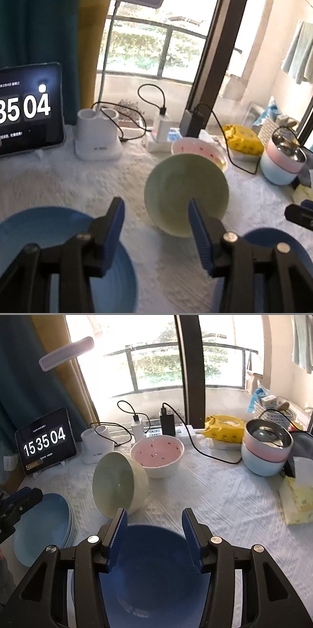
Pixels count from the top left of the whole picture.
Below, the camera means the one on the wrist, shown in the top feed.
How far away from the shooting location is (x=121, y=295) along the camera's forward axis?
0.562 ft

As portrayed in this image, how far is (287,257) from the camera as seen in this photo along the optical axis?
5.8 cm

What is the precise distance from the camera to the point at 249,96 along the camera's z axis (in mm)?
2137

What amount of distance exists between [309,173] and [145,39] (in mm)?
1844

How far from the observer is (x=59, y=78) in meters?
0.314

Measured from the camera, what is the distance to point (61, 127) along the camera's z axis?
33.7cm

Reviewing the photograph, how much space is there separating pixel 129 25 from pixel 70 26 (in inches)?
63.73

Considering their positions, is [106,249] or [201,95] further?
[201,95]

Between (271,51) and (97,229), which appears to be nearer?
(97,229)

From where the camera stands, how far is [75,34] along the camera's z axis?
0.264 metres

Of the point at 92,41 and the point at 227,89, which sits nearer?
the point at 92,41

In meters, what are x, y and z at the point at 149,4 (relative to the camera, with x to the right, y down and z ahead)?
(-0.012, -0.264, 0.238)

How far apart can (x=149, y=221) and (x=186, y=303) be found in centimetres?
13.9

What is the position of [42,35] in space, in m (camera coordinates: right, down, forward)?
(-0.221, -0.235, 0.246)

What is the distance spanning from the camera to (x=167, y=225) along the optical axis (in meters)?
0.247

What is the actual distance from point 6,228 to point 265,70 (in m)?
2.693

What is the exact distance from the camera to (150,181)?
0.255 meters
